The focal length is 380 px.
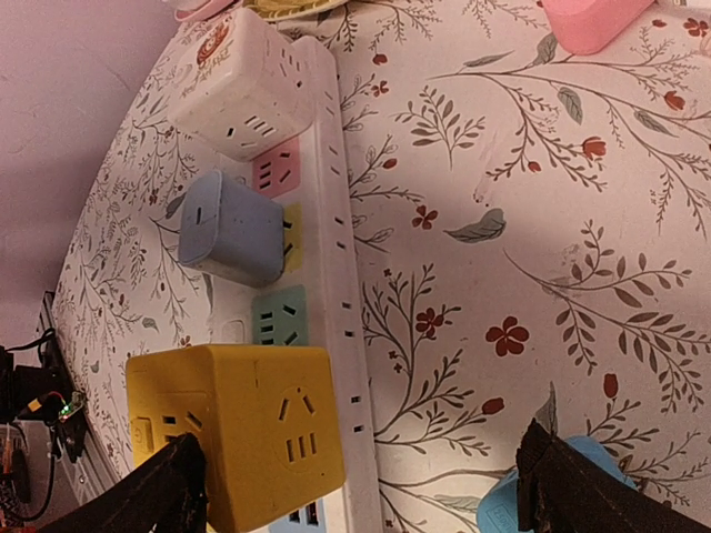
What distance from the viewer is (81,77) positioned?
41.8 centimetres

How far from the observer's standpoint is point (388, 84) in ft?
0.69

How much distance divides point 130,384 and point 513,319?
0.501ft

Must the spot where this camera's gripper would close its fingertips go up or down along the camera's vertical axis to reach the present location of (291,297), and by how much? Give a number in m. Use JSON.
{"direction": "up", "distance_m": 0.038}

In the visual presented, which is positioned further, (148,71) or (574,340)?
(148,71)

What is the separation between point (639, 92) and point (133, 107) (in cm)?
56.8

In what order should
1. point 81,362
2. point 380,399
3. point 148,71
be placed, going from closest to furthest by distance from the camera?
point 380,399 → point 81,362 → point 148,71

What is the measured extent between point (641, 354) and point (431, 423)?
0.09 metres

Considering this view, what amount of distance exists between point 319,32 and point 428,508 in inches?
12.59

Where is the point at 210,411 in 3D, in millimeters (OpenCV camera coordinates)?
(-41, 41, 96)

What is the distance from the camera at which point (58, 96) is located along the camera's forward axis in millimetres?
401

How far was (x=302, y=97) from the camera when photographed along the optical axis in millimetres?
180

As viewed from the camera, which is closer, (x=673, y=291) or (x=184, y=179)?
(x=673, y=291)

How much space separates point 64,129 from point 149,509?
0.60 m

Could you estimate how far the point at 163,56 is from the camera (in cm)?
44.4

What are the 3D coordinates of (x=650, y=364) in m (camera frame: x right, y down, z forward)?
(0.113, 0.039, 0.113)

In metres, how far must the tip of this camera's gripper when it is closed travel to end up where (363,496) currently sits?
0.07

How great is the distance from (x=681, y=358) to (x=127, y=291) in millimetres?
402

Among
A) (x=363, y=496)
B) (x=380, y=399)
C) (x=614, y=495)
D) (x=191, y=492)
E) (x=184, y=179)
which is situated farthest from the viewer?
(x=184, y=179)

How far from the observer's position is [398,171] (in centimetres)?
19.2

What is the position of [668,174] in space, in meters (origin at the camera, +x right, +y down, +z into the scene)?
(0.134, -0.039, 0.122)

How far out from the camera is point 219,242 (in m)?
0.14

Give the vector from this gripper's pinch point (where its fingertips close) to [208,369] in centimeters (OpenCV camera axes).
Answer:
(-4.3, -2.3, 0.6)

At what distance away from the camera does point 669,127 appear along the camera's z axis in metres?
0.12

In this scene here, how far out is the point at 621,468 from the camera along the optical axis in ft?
0.35

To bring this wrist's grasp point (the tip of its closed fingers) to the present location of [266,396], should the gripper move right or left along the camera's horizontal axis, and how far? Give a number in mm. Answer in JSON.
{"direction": "left", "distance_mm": 30}

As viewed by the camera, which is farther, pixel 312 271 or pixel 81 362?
pixel 81 362
